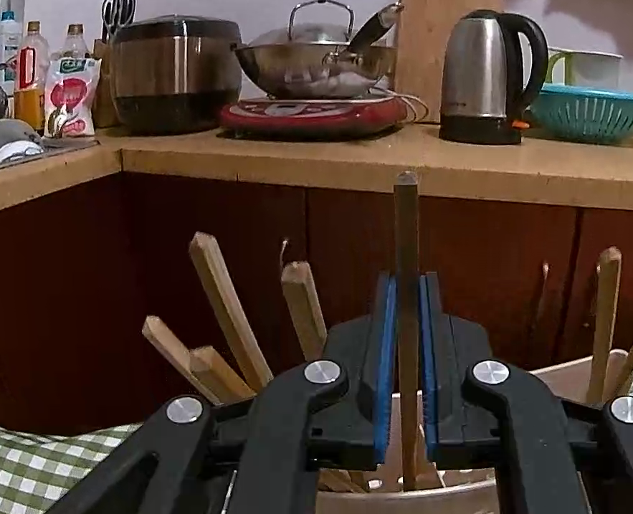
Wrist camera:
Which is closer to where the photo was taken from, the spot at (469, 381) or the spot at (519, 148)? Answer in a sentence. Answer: In the comparison between the spot at (469, 381) and the spot at (519, 148), the closer to the camera is the spot at (469, 381).
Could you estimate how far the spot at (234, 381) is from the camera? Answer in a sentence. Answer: The camera's distance to the spot at (234, 381) comes out to 4.6 inches.
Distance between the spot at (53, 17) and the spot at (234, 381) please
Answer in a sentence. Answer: Going straight from the spot at (53, 17) to the spot at (234, 381) covers 52.6 inches.
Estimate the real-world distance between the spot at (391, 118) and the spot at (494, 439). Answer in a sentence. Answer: The distance from the spot at (391, 118) to the spot at (494, 439) is 29.8 inches.
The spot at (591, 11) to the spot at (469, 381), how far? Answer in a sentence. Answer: Between the spot at (591, 11) and the spot at (469, 381), the distance is 43.2 inches.
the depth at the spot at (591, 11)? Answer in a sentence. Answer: The spot at (591, 11) lies at roughly 30.4 inches from the camera.
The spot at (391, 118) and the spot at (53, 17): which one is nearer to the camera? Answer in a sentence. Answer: Checking the spot at (391, 118) against the spot at (53, 17), the one with less depth is the spot at (391, 118).
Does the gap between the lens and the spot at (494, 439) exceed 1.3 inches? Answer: yep
